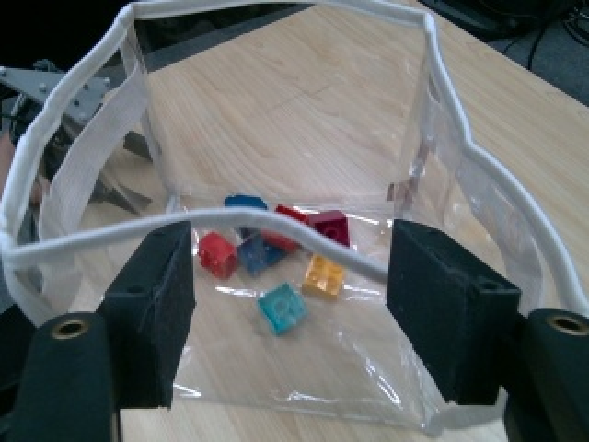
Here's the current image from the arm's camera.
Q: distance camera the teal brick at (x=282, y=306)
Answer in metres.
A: 0.34 metres
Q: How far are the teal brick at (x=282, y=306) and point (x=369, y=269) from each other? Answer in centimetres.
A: 21 centimetres
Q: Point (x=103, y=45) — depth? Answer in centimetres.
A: 22 centimetres
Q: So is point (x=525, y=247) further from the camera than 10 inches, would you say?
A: no
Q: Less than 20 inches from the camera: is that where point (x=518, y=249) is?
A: yes
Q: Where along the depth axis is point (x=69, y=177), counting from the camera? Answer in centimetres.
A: 23 centimetres
